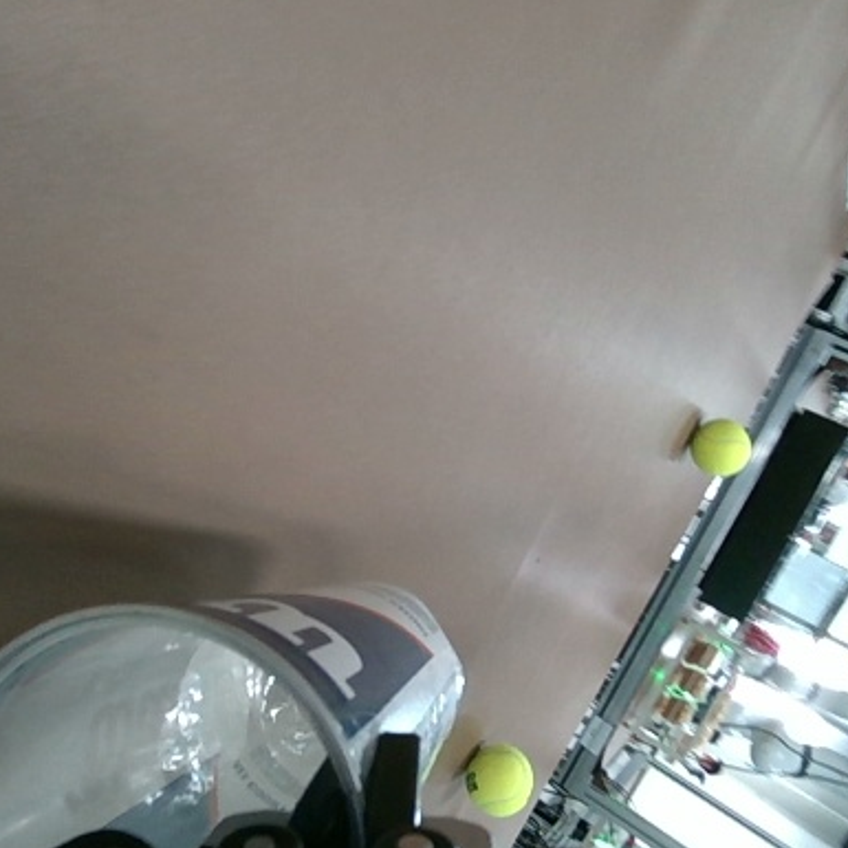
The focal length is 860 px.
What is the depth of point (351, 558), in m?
0.400
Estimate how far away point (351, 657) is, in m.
0.168
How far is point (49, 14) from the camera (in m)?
0.169
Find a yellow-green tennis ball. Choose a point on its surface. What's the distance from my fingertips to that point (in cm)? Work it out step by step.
Where the fingertips would meet: pixel (369, 814), depth ≈ 16.4 cm
Yellow-green tennis ball: pixel (496, 774), depth ≈ 83.2 cm
Ahead = object depth - fingertip depth = 83.2 - 16.4 = 66.8 cm
Right of the fingertips ≈ 8.2 cm
Down from the fingertips ≈ 21.3 cm
Total distance = √(ahead² + right² + down²) = √(66.8² + 8.2² + 21.3²) = 70.6 cm
